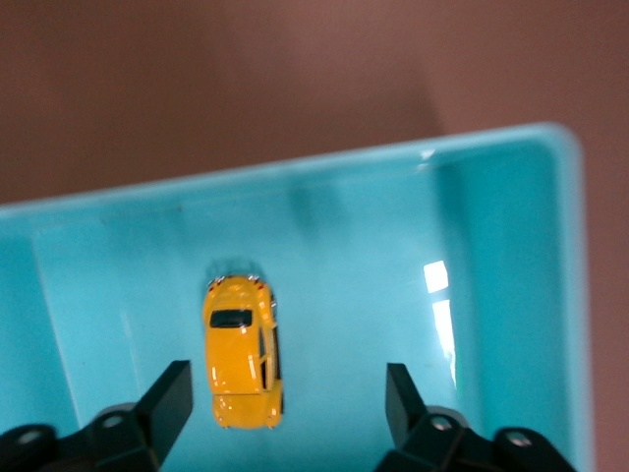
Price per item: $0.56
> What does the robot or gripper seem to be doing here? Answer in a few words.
Picking up or placing a toy car
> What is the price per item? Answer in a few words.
$0.56 per item
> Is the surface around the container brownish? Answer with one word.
Yes
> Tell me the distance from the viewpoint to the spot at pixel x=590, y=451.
10.6 in
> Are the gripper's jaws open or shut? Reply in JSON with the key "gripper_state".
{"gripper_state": "open"}
